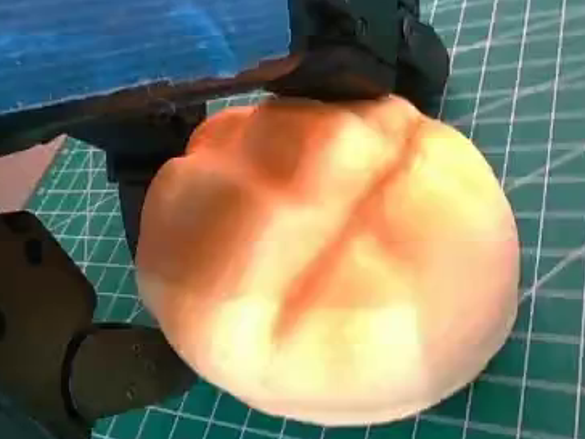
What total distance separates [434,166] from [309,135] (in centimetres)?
2.3

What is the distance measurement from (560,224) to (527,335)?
0.027 meters

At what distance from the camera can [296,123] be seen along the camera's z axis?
116 mm

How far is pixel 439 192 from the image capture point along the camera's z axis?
0.110 metres

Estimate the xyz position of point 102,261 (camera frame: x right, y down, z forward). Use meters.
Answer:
(-0.060, 0.013, 0.197)

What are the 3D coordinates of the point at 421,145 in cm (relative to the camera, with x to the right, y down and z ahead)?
(2.4, -1.4, 11.6)

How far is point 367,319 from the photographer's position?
100mm

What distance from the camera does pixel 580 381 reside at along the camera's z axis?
0.118 metres

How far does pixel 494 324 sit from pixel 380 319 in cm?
2.2

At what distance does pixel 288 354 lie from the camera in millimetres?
103

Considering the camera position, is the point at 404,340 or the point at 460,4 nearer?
the point at 404,340

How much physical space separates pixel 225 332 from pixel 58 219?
13.8 centimetres

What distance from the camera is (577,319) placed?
0.125 m

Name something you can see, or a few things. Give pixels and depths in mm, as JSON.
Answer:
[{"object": "round bread roll", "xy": [330, 254], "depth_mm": 106}]

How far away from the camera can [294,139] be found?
0.114 metres

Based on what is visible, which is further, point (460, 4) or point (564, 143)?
point (460, 4)

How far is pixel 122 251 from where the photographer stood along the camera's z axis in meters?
0.196

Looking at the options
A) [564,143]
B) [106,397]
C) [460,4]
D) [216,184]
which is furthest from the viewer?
[460,4]
